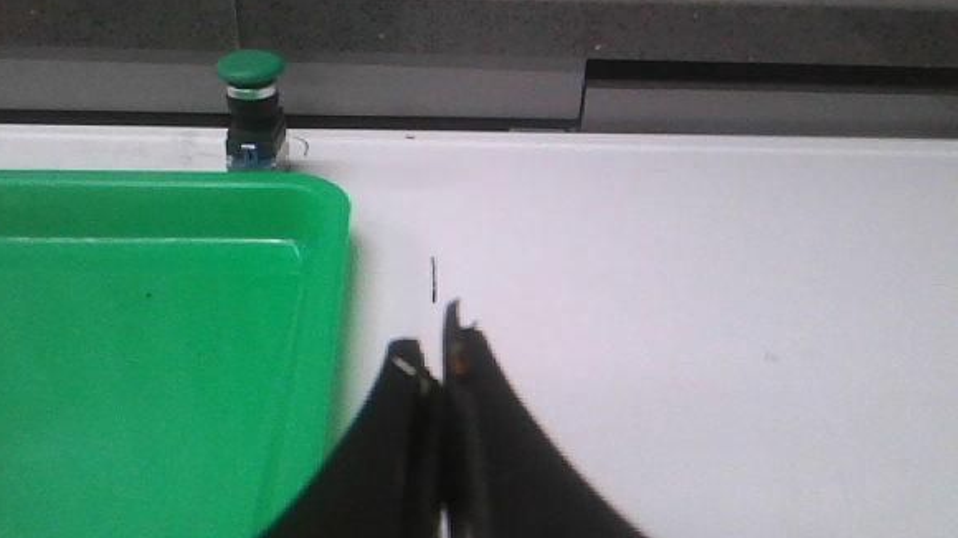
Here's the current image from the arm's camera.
* **the green button located at 248,66 L-R distance from jaws:** left: 10.2 cm
* **the green button located at 248,66 axial distance ahead of gripper:** 34.1 cm
